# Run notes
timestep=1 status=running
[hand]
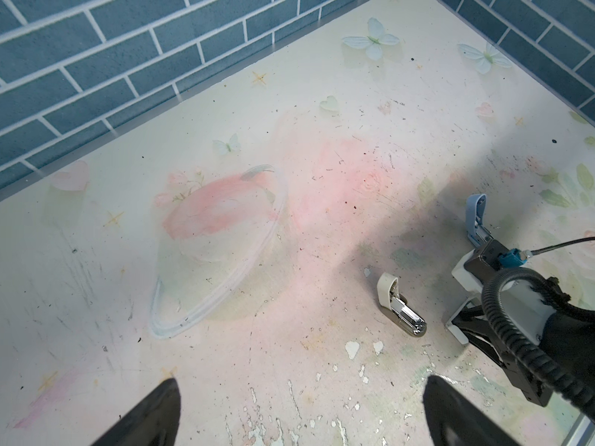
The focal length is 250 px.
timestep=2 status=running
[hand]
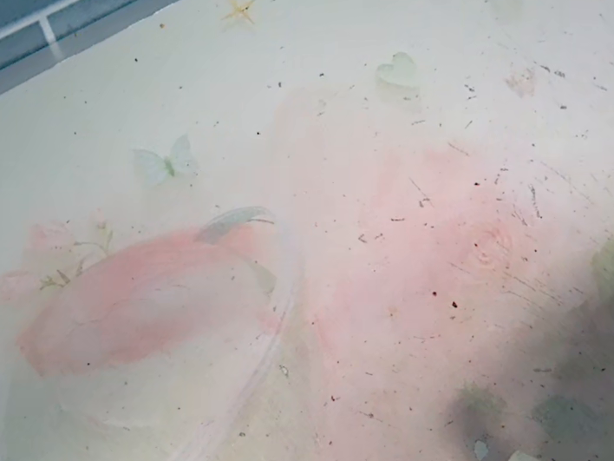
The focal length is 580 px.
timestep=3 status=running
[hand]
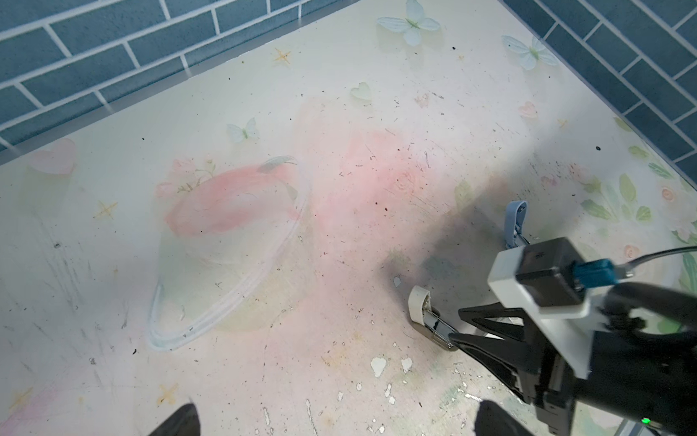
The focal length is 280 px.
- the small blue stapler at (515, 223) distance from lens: 37.8 cm.
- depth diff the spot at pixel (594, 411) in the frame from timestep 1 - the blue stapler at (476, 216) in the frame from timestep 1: -25.3 cm.
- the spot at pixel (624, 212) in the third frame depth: 47.8 cm.
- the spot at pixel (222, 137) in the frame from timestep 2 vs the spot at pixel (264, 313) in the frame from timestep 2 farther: The spot at pixel (222, 137) in the frame from timestep 2.
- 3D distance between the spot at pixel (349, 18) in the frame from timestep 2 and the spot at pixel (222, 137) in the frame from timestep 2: 15.2 cm.
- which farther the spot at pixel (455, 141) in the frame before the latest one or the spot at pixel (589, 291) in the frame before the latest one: The spot at pixel (455, 141) in the frame before the latest one.
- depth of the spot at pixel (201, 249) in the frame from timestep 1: 35.6 cm.
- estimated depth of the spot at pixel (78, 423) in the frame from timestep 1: 27.2 cm.
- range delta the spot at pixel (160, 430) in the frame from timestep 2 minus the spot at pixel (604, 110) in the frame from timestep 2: -13.9 cm.
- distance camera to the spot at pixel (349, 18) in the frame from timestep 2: 52.9 cm.
